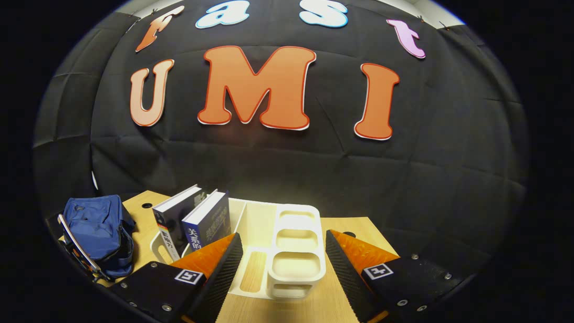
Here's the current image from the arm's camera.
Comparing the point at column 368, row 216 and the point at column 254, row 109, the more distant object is the point at column 368, row 216.
